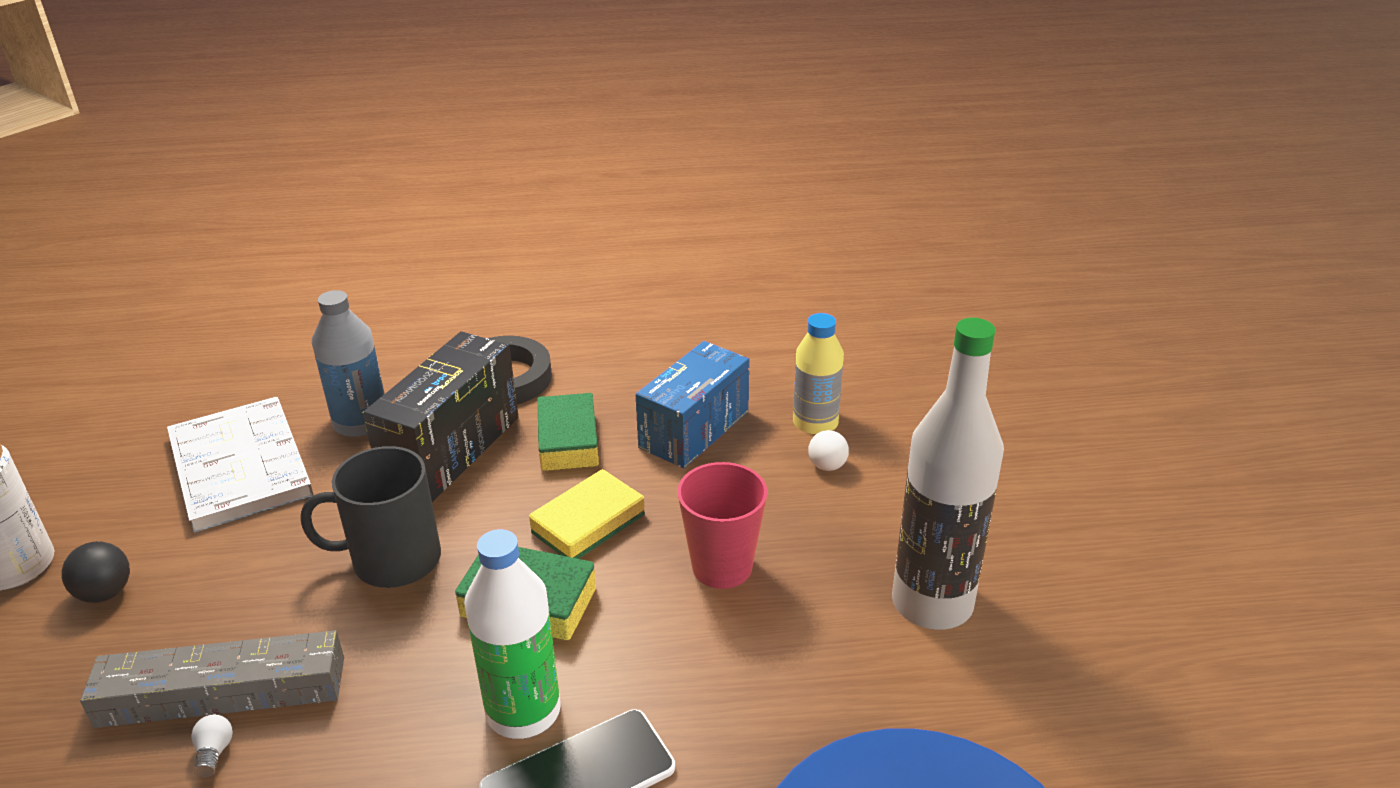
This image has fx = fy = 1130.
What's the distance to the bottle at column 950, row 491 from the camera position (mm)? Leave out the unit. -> 934
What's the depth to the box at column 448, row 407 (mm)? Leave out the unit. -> 1159
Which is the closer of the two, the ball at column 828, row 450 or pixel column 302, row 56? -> ball at column 828, row 450
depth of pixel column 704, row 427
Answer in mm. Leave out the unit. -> 1223
